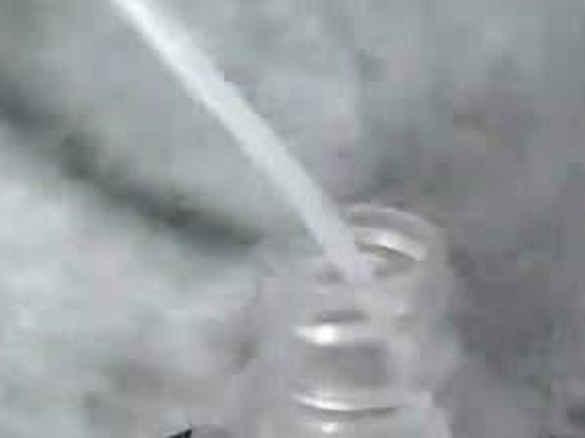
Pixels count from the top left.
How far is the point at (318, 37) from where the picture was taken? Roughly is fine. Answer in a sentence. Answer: I'd say 4 in.
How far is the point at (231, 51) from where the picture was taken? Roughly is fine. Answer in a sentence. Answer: I'd say 4 in.
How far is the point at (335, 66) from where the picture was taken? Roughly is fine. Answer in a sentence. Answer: I'd say 4 in.
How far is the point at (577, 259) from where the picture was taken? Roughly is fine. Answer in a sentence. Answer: I'd say 4 in.
